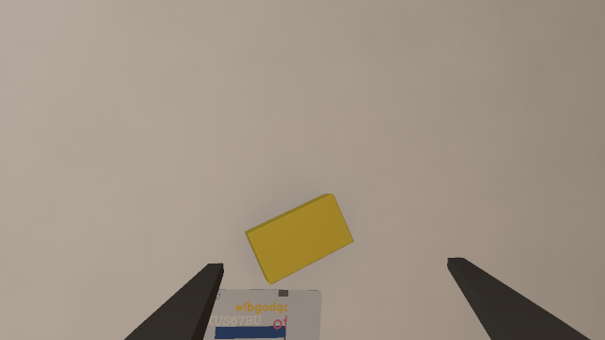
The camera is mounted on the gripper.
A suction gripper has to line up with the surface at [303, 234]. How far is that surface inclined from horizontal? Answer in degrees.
0
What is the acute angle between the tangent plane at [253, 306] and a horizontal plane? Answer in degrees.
0
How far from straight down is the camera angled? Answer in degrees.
15
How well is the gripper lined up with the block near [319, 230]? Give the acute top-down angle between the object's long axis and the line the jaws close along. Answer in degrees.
23
